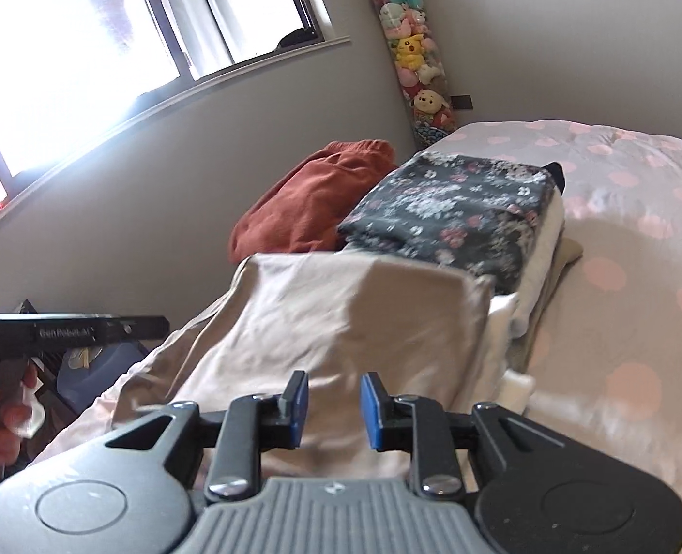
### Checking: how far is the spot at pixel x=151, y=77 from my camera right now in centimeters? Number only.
121.8

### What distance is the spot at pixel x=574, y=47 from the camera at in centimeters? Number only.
114.6

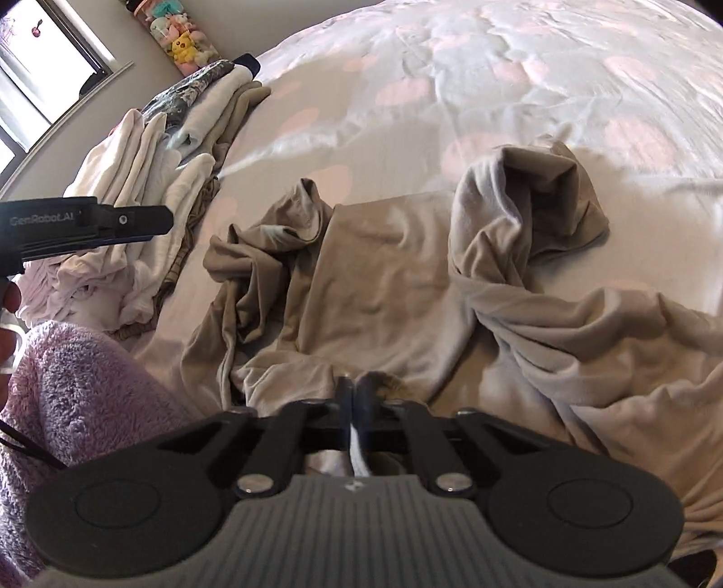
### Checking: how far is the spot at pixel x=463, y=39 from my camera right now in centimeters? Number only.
38.3

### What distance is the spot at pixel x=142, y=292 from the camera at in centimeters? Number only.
30.0

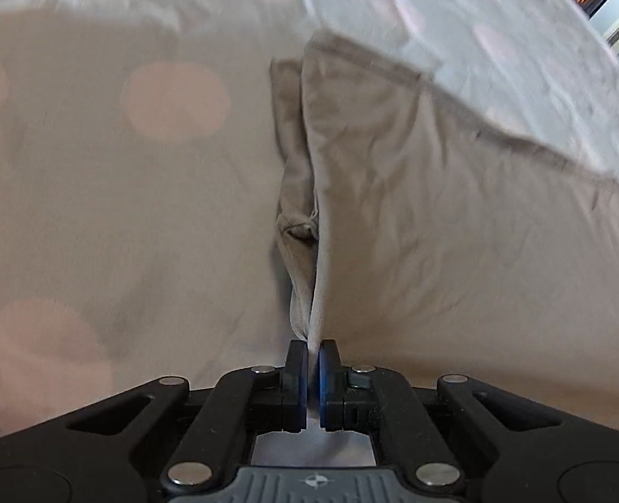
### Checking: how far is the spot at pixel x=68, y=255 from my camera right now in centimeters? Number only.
18.1

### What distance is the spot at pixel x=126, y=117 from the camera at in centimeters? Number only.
22.3

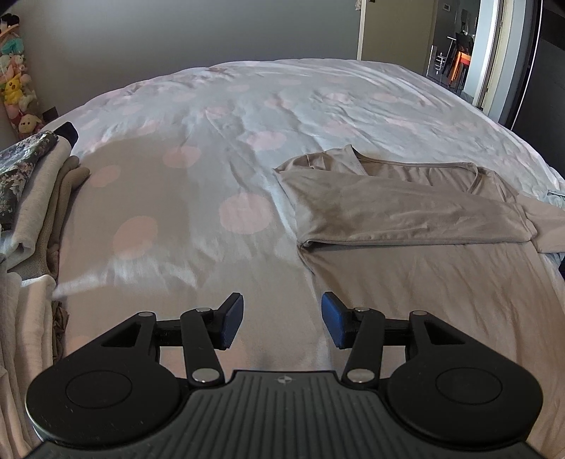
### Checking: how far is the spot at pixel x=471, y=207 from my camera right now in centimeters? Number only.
34.5

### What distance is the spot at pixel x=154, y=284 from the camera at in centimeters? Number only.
26.1

